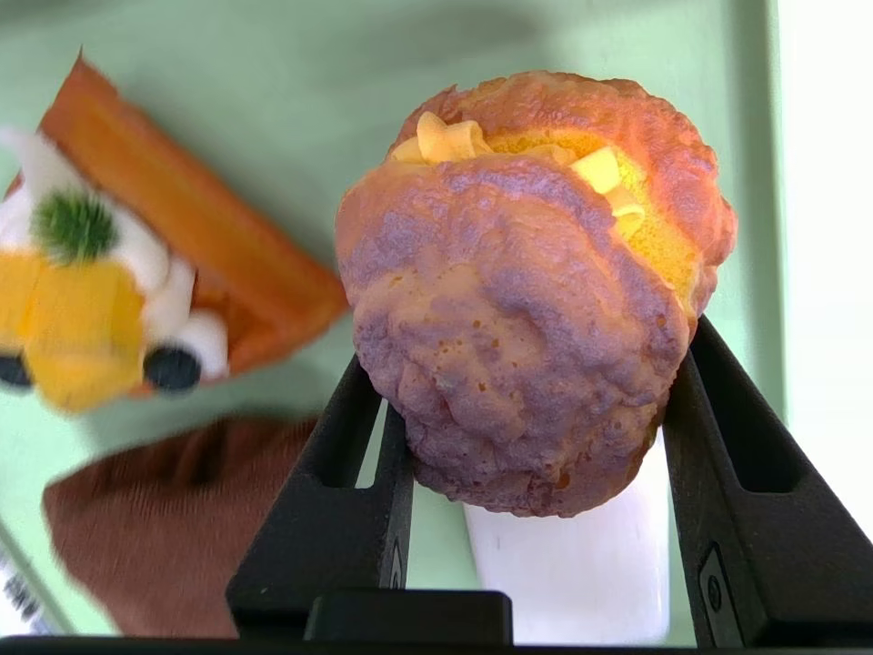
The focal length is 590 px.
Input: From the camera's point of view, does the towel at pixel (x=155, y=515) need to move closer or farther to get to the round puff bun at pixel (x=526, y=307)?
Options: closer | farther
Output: closer
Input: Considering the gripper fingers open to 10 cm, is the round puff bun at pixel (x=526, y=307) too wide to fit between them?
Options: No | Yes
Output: No
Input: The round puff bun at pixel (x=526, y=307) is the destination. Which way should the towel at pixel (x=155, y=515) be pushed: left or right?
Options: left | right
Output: right
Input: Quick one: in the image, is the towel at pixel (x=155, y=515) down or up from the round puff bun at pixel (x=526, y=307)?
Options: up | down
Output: down
